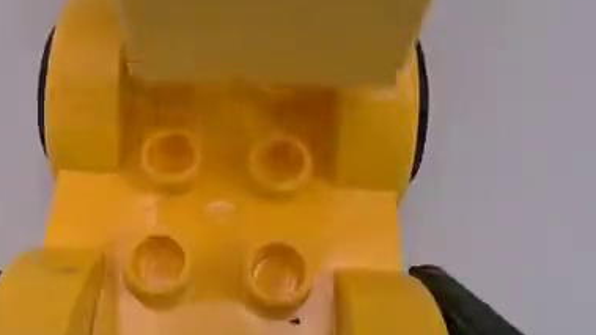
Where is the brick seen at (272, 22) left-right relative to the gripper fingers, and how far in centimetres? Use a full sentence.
Centering the tool tip on the brick calls for a sideways translation of 0.6cm to the right.
